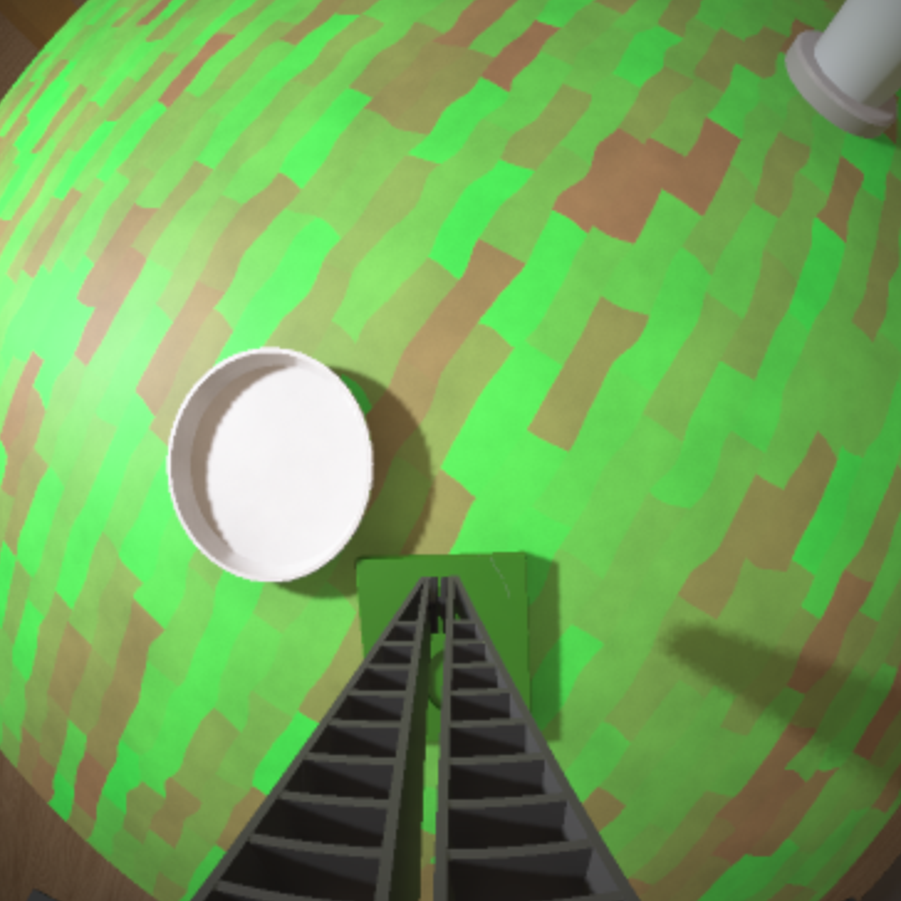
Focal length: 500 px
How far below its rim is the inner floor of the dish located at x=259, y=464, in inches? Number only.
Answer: 0.5
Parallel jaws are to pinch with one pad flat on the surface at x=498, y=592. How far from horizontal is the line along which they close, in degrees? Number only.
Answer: 90
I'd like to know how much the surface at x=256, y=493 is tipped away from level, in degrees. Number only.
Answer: 0
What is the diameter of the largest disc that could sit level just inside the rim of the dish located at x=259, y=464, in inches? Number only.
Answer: 3.9
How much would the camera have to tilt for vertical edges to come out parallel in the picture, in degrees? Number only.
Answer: 84
